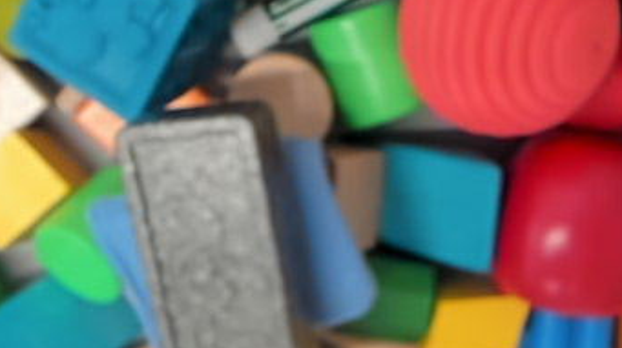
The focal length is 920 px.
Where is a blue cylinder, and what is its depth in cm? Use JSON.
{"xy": [327, 234], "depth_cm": 33.9}
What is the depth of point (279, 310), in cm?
32.0
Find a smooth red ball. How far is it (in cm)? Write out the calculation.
Pixel: (586, 225)
Edges: (572, 313), (604, 136)
Size in pixels = √((604 - 572)² + (313 - 136)²) = 180 px
Real size ≈ 7.3 cm
Depth = focal length · real size / size in pixels = 920 · 7.3 / 180 = 37.3 cm
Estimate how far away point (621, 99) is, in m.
0.373
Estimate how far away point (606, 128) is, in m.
0.387
